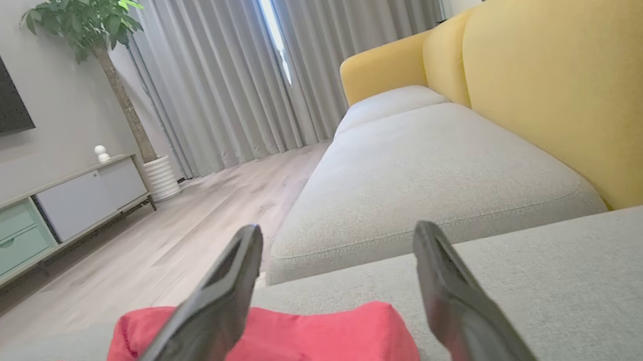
Compare the depth of the spot at pixel (x=269, y=30) and the potted plant at (x=89, y=8); which is closer to the camera? Tell me briefly. The potted plant at (x=89, y=8) is in front.
Compare the depth of the spot at pixel (x=195, y=349) and the spot at pixel (x=355, y=245); which is closer to the camera? Tell me briefly. The spot at pixel (x=195, y=349) is in front.
Compare the depth of the spot at pixel (x=15, y=292) and the spot at pixel (x=416, y=324); which is closer to the camera? Tell me briefly. The spot at pixel (x=416, y=324) is in front.
Compare the depth of the spot at pixel (x=121, y=291) and the spot at pixel (x=31, y=359); which is closer to the camera? Tell me briefly. The spot at pixel (x=31, y=359) is in front.
How far is the potted plant at (x=89, y=8) from the spot at pixel (x=121, y=291)? Tell me briefly. Best guess: 2.352 m.
Determine the distance from the spot at pixel (x=355, y=245) to the spot at pixel (x=269, y=30). Tell me briefly. Roughly 3.412 m in a straight line.
Distance, the spot at pixel (x=195, y=349) to the spot at pixel (x=31, y=359)? Tell me briefly. That's roughly 0.576 m.
